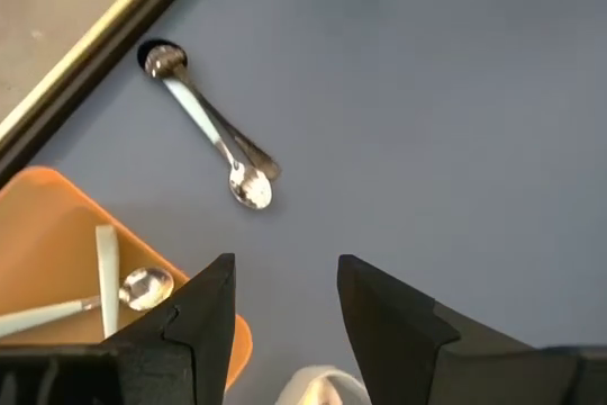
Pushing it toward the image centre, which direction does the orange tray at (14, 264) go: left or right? right
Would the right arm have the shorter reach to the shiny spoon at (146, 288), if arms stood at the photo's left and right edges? no
